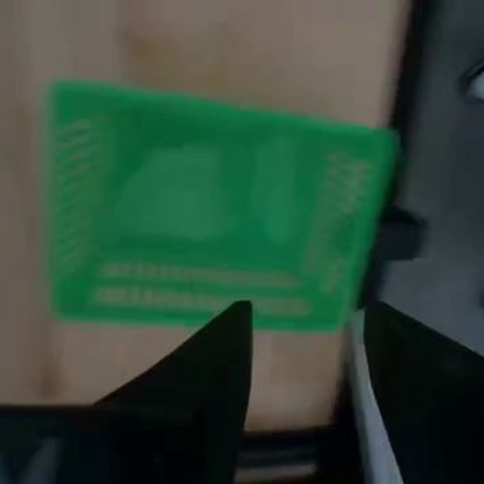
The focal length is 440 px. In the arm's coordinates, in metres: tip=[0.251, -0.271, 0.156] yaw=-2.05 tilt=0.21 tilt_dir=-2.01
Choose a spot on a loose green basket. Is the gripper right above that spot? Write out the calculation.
Loose green basket: at (218, 202)
Spot straight below the gripper: (235, 189)
Error right in the image ≈ -0.011 m
Error up in the image ≈ -0.008 m
Image right, in the arm's axes = (cos(yaw), sin(yaw)) = (cos(-2.05), sin(-2.05)) = (-0.461, -0.887)
Image up, in the arm's axes = (-sin(yaw), cos(yaw)) = (0.887, -0.461)
Move = error right × image right + error up × image up = -0.011 × (-0.461, -0.887) + (-0.008) × (0.887, -0.461) = (-0.002, 0.013) m
Target = tip + move = (0.251, -0.271) + (-0.002, 0.013) = (0.249, -0.258) m
Distance to move = √((-0.002)² + 0.013²) = 0.013 m
Lined up (within 0.02 m)? 0.013 < 0.02, so yes
